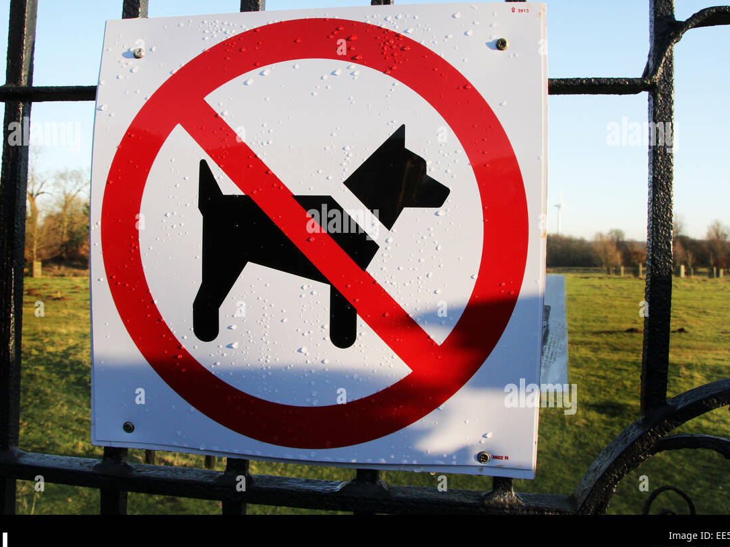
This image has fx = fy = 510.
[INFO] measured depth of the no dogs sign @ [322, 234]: 17.5 in.
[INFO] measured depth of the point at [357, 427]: 17.6 in.
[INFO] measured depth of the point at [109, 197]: 18.9 in.
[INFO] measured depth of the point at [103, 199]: 18.9 in.
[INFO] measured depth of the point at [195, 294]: 18.4 in.
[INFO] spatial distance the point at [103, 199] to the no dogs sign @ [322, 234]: 8.4 in.
